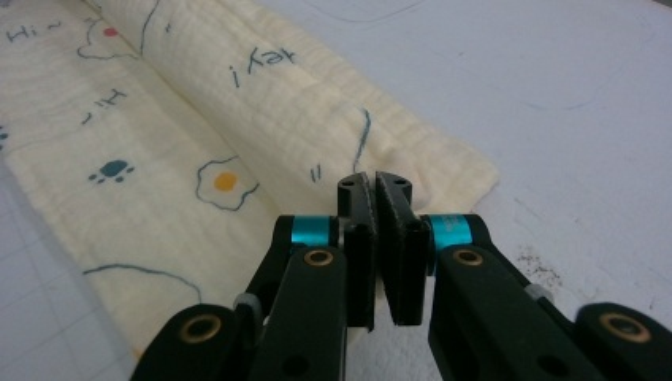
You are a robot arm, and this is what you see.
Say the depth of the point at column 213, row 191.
145 millimetres.
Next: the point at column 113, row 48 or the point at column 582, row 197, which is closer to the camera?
The point at column 582, row 197.
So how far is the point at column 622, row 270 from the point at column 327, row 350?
144 millimetres.
